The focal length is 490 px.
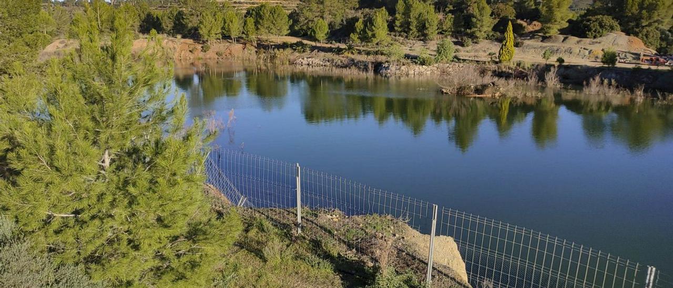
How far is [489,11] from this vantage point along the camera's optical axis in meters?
44.7

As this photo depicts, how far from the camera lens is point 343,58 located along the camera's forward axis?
41.4m

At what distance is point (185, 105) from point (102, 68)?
2.92ft

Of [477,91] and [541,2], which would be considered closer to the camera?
[477,91]

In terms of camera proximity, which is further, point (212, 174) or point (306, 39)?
point (306, 39)

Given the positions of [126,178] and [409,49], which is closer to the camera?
[126,178]

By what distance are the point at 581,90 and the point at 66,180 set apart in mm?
29184

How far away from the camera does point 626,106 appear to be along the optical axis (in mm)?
23406

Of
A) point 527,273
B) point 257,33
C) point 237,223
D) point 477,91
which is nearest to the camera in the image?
point 237,223

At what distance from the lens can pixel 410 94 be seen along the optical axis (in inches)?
1047

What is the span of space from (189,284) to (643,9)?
46031 millimetres

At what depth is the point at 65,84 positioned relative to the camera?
4344mm

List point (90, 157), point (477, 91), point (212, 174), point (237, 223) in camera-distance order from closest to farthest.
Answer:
1. point (90, 157)
2. point (237, 223)
3. point (212, 174)
4. point (477, 91)

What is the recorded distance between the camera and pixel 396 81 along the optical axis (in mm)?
32594

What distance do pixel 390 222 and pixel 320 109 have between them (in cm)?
1466

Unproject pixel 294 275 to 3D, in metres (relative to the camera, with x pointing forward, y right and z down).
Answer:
(6.22, -0.54, 1.68)

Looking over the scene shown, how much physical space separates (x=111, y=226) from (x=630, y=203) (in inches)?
442

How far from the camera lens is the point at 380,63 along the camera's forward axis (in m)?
37.7

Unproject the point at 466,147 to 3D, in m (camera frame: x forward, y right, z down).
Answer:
(16.12, 4.31, 0.13)

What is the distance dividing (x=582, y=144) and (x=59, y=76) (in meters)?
16.5

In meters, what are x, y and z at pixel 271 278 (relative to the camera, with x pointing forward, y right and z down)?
(6.06, -0.82, 1.68)

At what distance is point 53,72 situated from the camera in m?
4.57

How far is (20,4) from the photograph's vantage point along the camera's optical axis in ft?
39.9
